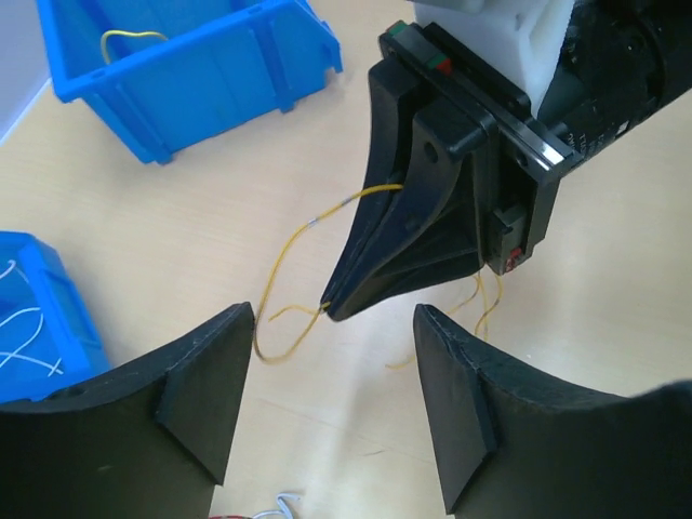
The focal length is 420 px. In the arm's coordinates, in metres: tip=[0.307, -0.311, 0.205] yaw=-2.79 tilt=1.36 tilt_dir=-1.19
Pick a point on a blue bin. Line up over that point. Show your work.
Blue bin: at (234, 60)
Where the gripper would land: (372, 399)
Offset right in the picture ~ -0.104 m
Offset up in the picture ~ 0.265 m
Picture right, in the arm's axes = (cos(yaw), sin(yaw)) = (cos(-2.79), sin(-2.79)) = (-0.939, -0.344)
Picture up, in the arm's axes = (-sin(yaw), cos(yaw)) = (0.344, -0.939)
Move = offset right * picture right + offset up * picture up = -0.104 * (-0.939, -0.344) + 0.265 * (0.344, -0.939) = (0.189, -0.213) m
Target = tip + move = (0.307, -0.311) + (0.189, -0.213) = (0.496, -0.524) m
Length of the move = sqrt(0.189**2 + (-0.213)**2) = 0.285 m
Already lined up (within 0.02 m)? 0.285 >= 0.02, so no
